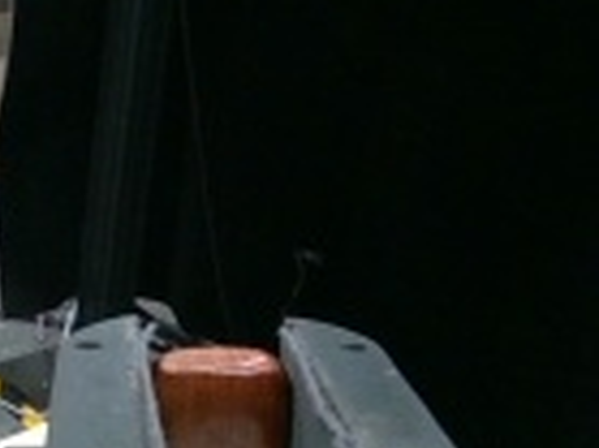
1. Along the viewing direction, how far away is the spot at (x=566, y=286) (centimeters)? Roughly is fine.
Approximately 122 cm.
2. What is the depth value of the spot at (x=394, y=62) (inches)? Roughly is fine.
Approximately 52 in.
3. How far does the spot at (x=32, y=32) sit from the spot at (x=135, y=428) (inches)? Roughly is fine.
Approximately 58 in.
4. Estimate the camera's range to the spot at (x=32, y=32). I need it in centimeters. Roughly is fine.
Approximately 145 cm.
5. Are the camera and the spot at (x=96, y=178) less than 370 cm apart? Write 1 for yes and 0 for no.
1
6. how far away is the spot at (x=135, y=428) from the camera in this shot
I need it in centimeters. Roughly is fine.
Approximately 8 cm.
